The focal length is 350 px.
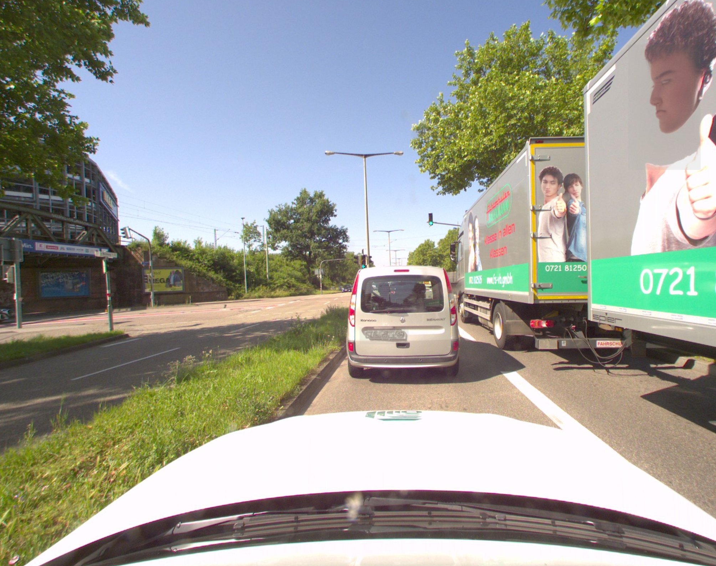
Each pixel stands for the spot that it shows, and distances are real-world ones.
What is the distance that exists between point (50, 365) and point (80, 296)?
34956mm

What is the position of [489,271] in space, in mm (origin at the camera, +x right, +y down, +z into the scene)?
(3161, -276, 8012)

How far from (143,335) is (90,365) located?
6337 mm

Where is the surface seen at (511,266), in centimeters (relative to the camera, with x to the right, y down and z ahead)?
(292, -32, 629)

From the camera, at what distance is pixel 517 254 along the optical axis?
5832mm

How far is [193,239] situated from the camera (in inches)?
1916

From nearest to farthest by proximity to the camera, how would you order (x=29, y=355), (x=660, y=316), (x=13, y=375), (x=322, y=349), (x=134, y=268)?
(x=660, y=316) < (x=322, y=349) < (x=13, y=375) < (x=29, y=355) < (x=134, y=268)

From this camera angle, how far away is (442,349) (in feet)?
16.4

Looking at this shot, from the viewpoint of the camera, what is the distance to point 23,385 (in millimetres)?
6984

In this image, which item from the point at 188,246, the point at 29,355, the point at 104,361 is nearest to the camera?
the point at 104,361

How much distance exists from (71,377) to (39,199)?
7970cm

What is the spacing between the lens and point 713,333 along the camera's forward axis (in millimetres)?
4468

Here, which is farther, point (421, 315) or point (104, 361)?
point (104, 361)

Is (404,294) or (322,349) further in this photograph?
(322,349)

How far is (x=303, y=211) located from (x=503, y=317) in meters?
67.6

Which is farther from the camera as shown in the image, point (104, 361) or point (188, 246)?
point (188, 246)

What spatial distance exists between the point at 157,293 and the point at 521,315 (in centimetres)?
4187

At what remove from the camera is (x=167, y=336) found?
1340 cm

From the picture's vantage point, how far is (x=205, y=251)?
157ft

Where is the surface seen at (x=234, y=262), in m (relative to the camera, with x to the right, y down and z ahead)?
(-15.88, -2.68, 47.06)

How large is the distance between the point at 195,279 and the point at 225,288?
339 centimetres

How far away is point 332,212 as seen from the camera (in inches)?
2918

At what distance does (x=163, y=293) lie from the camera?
133 feet
